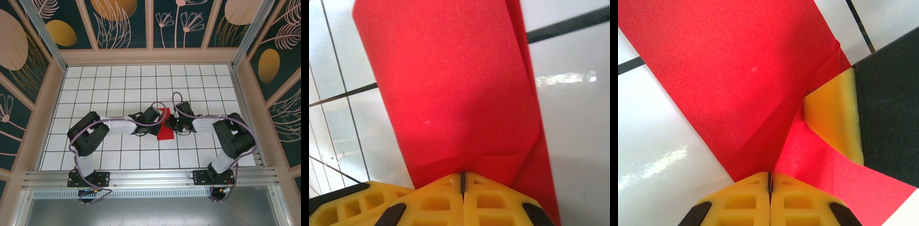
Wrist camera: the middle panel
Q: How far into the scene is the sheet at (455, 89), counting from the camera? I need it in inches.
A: 3.5 inches
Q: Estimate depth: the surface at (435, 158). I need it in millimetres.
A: 109 millimetres
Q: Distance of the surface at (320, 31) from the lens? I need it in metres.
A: 0.185 metres
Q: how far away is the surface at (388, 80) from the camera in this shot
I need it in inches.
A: 4.8 inches
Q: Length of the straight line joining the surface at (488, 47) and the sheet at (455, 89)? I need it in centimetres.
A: 2.5 centimetres
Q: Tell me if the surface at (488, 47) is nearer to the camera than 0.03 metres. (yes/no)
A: no
